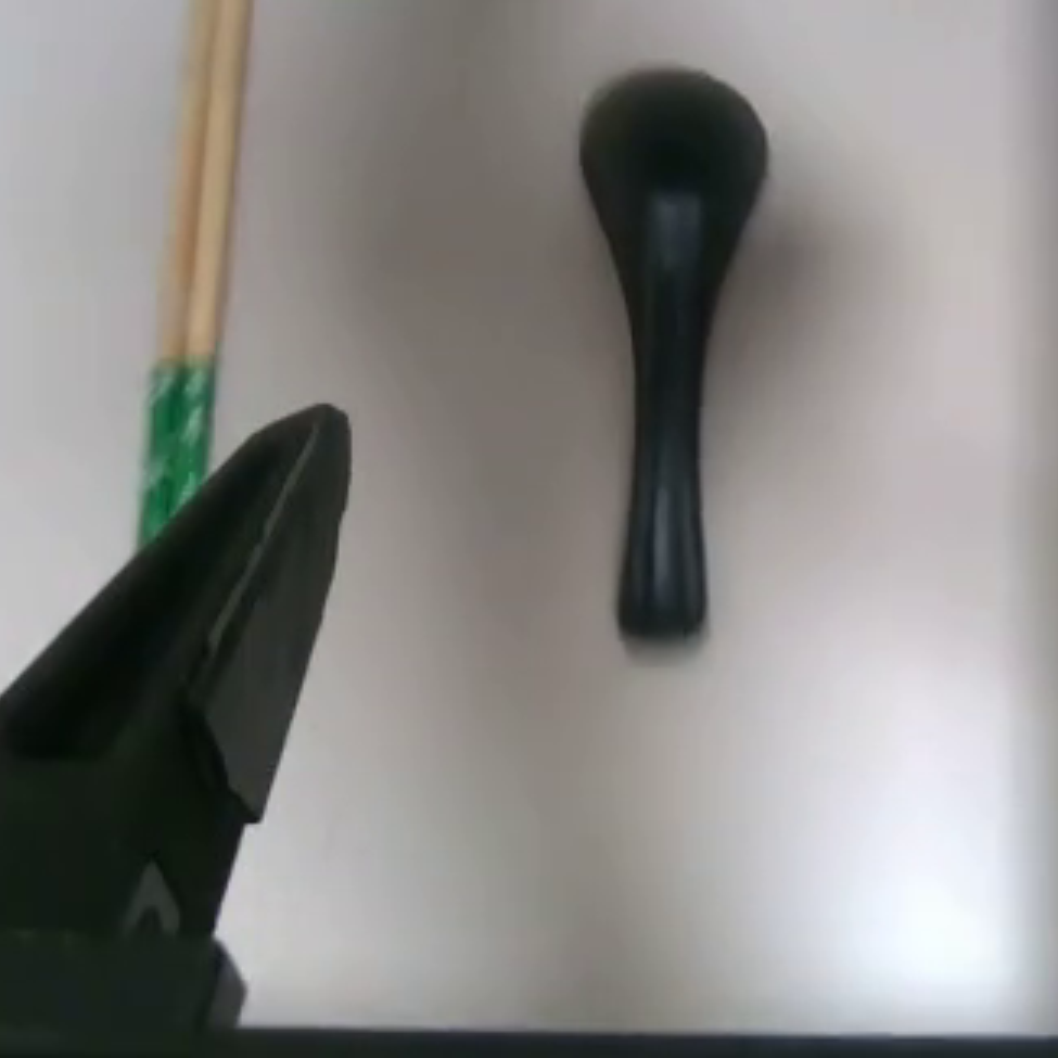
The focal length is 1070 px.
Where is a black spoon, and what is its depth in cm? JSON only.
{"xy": [672, 131], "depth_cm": 27.8}
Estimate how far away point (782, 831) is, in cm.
28.1
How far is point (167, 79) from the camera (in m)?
0.286
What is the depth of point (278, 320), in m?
0.284
